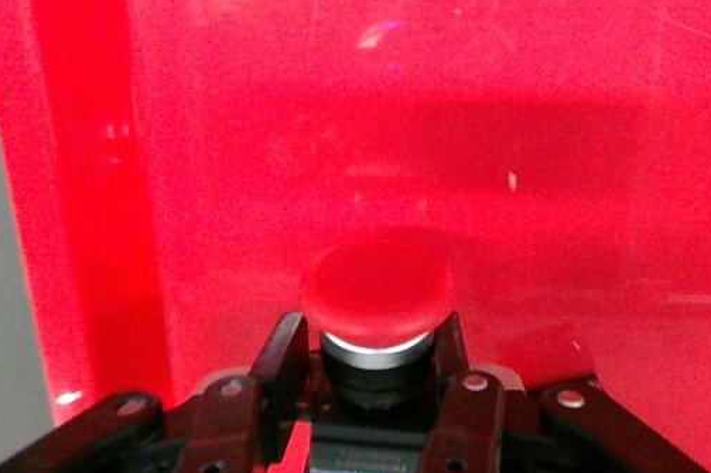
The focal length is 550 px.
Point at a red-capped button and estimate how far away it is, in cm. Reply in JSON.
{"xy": [379, 294], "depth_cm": 12.8}
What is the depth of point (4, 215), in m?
0.179
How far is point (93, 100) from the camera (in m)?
0.155
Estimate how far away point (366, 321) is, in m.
0.120
